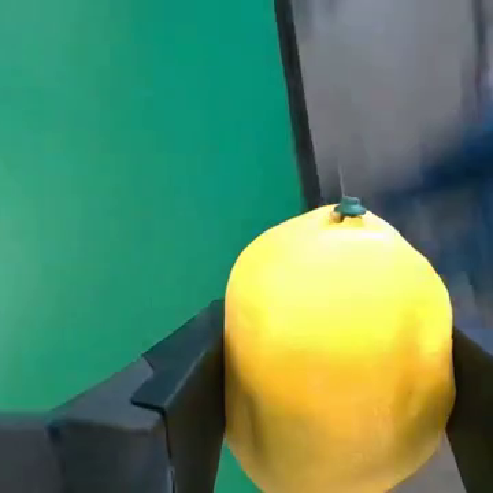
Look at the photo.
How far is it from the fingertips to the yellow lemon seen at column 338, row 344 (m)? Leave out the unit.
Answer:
0.032
